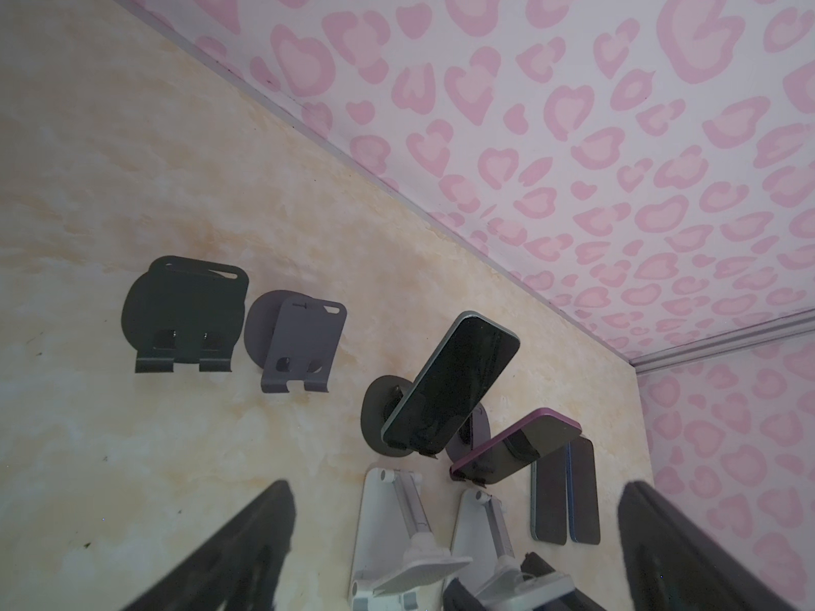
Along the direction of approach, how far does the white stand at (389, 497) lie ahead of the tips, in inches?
6.7 in
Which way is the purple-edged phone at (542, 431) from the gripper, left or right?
right
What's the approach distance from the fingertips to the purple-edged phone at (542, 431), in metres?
0.199 m
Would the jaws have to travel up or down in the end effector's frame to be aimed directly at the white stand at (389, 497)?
down
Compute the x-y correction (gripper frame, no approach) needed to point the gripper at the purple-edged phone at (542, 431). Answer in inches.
3.6 in to the right, 7.1 in down
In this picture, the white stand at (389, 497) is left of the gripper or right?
left
